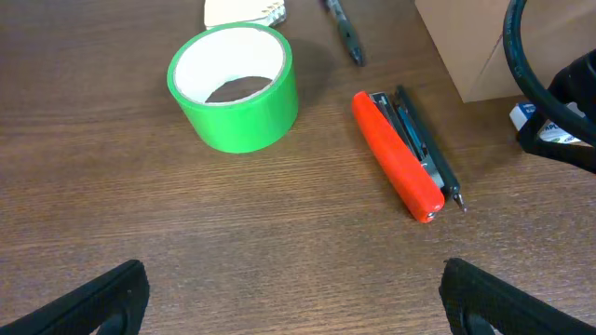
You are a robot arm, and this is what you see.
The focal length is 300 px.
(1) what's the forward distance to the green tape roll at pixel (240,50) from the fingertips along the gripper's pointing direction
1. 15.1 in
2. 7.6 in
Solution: 2
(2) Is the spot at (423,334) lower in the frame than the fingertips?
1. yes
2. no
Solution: 1
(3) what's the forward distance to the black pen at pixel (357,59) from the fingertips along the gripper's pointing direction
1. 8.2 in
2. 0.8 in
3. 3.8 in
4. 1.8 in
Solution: 1
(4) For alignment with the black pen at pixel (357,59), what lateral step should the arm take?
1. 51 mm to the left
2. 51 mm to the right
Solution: 2
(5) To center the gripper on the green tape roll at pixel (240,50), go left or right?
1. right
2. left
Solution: 2
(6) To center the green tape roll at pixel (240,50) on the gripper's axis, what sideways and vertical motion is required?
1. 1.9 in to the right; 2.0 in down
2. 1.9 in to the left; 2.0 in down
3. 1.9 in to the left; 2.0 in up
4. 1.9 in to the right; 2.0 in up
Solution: 3
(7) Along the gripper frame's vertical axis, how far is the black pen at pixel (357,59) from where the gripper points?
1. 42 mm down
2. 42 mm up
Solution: 2
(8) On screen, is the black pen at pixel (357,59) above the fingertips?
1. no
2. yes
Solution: 2
